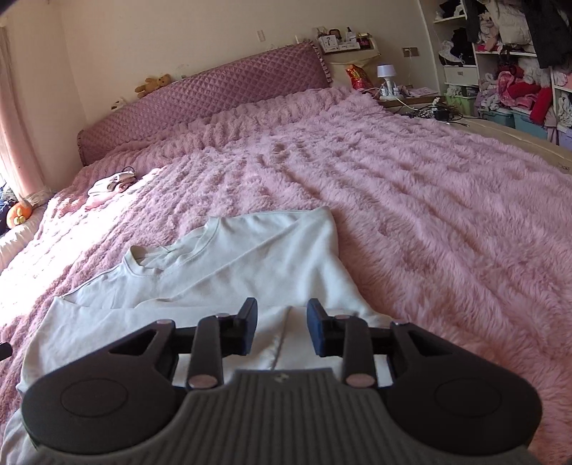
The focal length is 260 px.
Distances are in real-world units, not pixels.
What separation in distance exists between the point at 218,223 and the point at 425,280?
314 millimetres

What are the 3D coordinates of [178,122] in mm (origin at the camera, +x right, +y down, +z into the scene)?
(-743, -850, 1682)

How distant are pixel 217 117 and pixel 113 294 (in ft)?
4.97

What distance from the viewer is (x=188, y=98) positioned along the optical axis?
1.64m

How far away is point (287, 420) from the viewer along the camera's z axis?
4.4cm

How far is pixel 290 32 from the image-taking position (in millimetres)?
1651

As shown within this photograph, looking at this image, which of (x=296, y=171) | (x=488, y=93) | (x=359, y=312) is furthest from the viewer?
(x=488, y=93)

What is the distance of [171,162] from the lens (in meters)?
1.32

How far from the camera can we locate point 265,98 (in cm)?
165.8

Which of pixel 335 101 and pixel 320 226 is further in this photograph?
pixel 335 101

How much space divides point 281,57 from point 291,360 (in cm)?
195.1

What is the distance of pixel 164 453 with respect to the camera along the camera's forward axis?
0.03m

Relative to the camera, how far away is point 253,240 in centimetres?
36.4

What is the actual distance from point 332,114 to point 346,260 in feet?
3.33

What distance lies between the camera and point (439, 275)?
216mm

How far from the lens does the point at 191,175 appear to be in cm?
91.7

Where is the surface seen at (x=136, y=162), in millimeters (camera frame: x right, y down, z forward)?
(-889, -478, 1417)

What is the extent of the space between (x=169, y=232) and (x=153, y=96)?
68.19 inches

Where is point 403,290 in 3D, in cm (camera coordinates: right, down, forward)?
(10.6, 4.4, 21.4)

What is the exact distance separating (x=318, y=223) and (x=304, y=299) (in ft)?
0.41

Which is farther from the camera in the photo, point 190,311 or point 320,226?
point 320,226

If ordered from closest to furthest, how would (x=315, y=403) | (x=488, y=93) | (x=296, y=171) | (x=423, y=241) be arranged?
(x=315, y=403) → (x=423, y=241) → (x=296, y=171) → (x=488, y=93)

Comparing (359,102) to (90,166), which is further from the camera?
(90,166)
